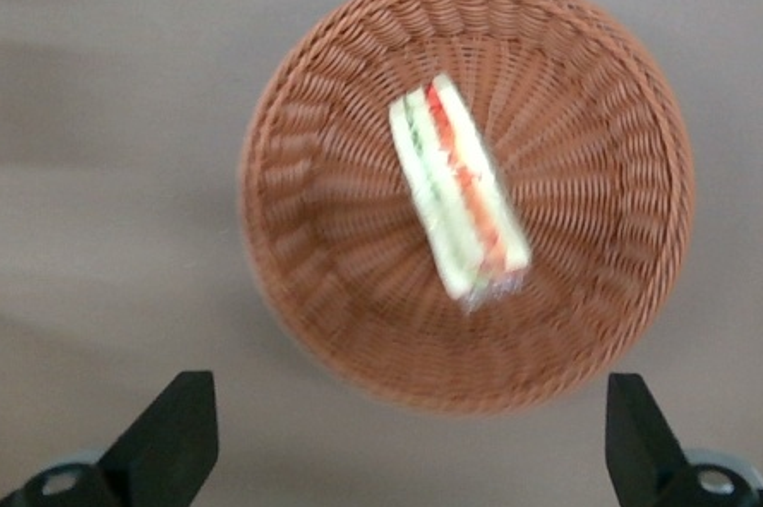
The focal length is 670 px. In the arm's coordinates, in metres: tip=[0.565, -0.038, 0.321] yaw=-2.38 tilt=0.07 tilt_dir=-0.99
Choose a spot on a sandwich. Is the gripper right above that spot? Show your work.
Sandwich: pixel (458, 187)
Spot straight below the gripper: (438, 224)
Gap right in the image ≈ 0.012 m
Gap up in the image ≈ 0.020 m
Image right, in the arm's axes = (cos(yaw), sin(yaw)) = (cos(-2.38), sin(-2.38)) = (-0.724, -0.690)
Image up, in the arm's axes = (-sin(yaw), cos(yaw)) = (0.690, -0.724)
Move = gap right * image right + gap up * image up = 0.012 * (-0.724, -0.690) + 0.020 * (0.690, -0.724) = (0.005, -0.023) m
New position = tip + move = (0.565, -0.038) + (0.005, -0.023) = (0.570, -0.061) m
Length of the move = sqrt(0.005^2 + (-0.023)^2) = 0.024 m
Lined up (within 0.02 m)? 0.024 >= 0.02, so no
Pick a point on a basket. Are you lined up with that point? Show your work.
Basket: pixel (599, 93)
Spot straight below the gripper: (438, 224)
Gap right in the image ≈ 0.110 m
Gap up in the image ≈ 0.075 m
Image right, in the arm's axes = (cos(yaw), sin(yaw)) = (cos(-2.38), sin(-2.38)) = (-0.724, -0.690)
Image up, in the arm's axes = (-sin(yaw), cos(yaw)) = (0.690, -0.724)
Move = gap right * image right + gap up * image up = 0.110 * (-0.724, -0.690) + 0.075 * (0.690, -0.724) = (-0.028, -0.130) m
New position = tip + move = (0.565, -0.038) + (-0.028, -0.130) = (0.537, -0.168) m
Length of the move = sqrt((-0.028)^2 + (-0.130)^2) = 0.133 m
Lined up (within 0.02 m)? 0.133 >= 0.02, so no
